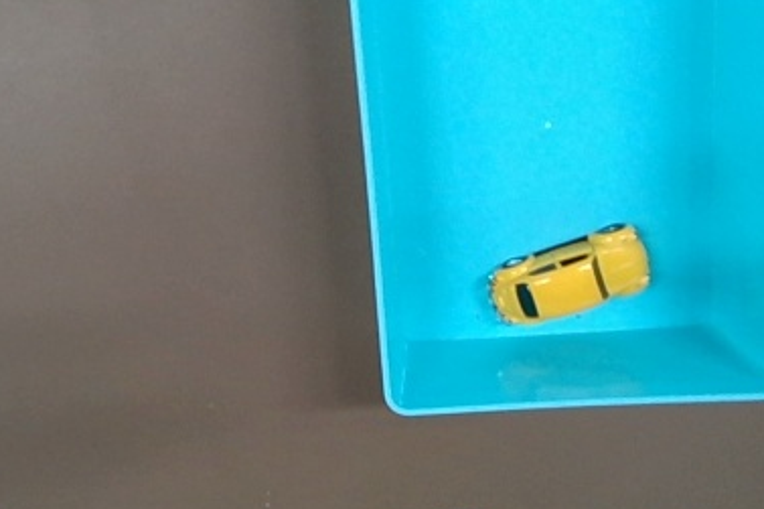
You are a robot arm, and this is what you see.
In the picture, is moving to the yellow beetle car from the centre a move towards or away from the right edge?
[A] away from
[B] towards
B

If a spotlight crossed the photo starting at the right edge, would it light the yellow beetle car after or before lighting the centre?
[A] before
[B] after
A

